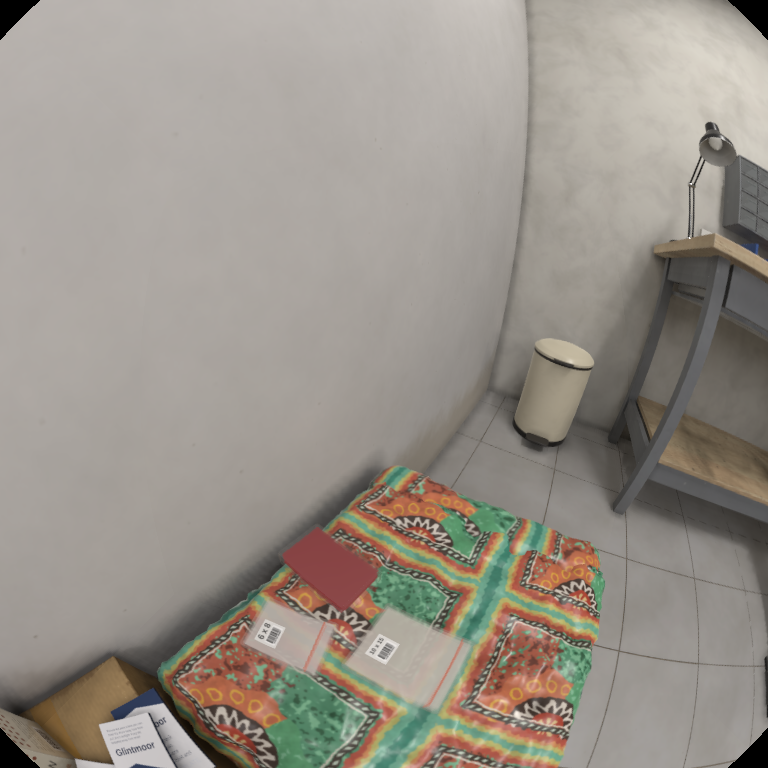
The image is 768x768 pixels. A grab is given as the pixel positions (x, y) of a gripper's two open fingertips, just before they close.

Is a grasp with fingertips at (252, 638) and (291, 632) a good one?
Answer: Yes

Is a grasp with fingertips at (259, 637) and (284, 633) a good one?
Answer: No

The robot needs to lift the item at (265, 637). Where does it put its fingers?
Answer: [[253, 627], [291, 645]]

